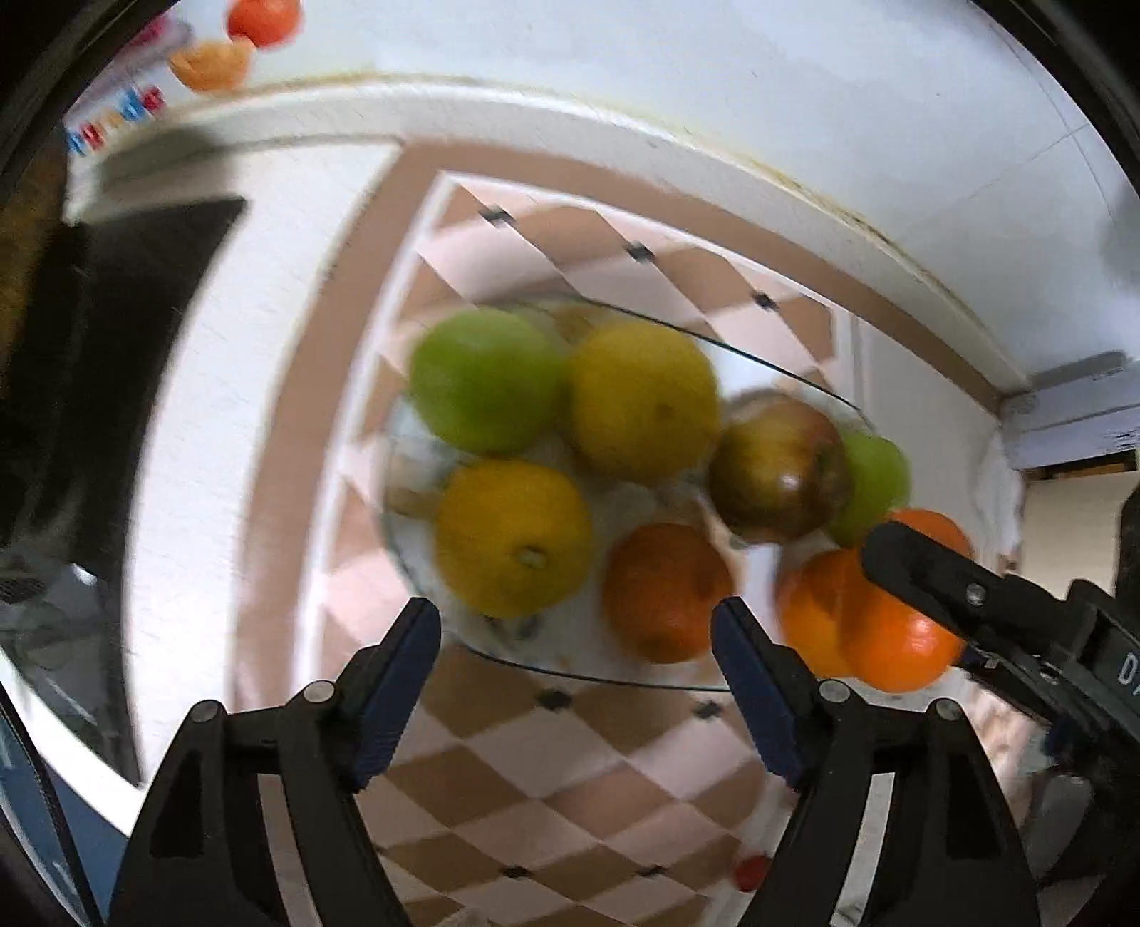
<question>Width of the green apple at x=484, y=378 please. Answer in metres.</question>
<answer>0.05</answer>
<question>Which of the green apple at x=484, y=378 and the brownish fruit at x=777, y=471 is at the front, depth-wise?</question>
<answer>green apple</answer>
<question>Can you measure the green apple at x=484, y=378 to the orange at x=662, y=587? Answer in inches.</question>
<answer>4</answer>
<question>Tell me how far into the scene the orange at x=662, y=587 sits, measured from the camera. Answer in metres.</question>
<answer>0.15</answer>
